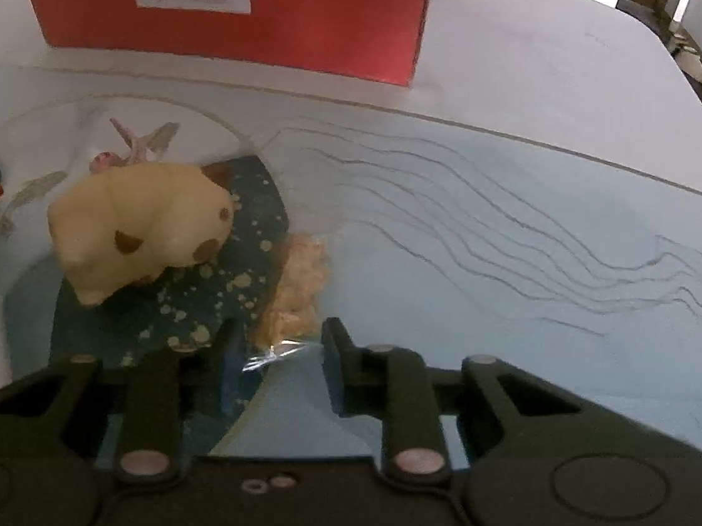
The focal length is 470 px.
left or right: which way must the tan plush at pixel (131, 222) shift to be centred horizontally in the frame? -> right
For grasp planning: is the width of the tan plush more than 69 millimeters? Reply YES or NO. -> NO
